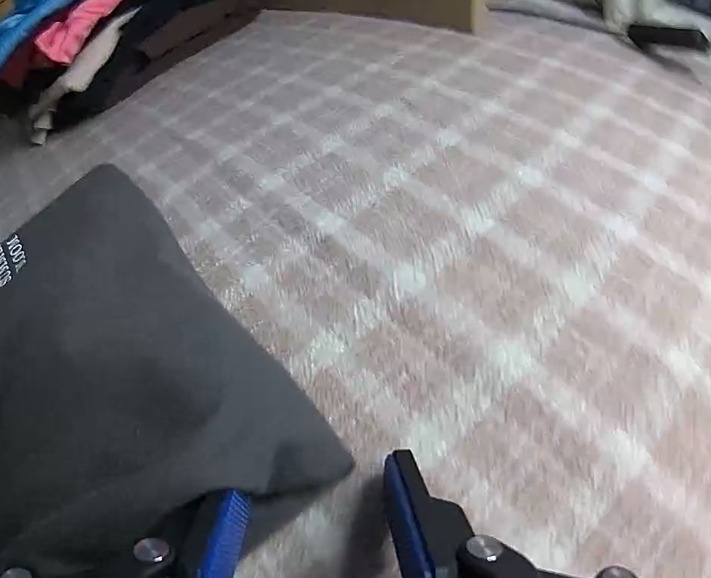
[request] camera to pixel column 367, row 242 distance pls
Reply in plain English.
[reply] The depth of pixel column 367, row 242 is 19.4 cm.
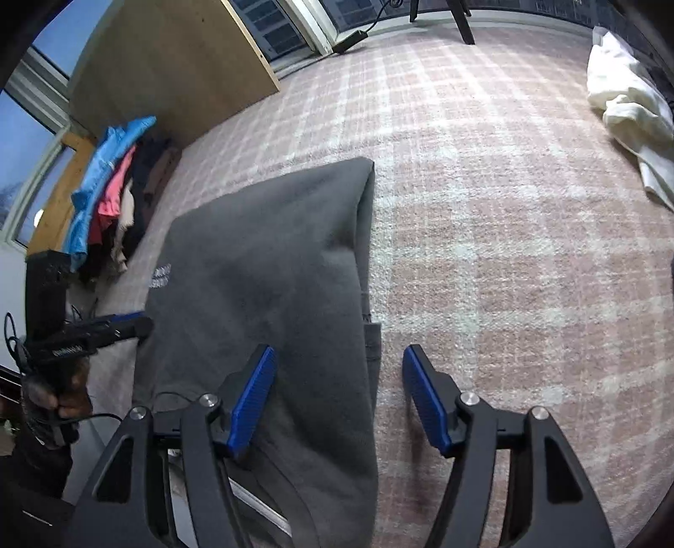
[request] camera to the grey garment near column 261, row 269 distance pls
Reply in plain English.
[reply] The depth of the grey garment near column 261, row 269 is 14.8 cm.
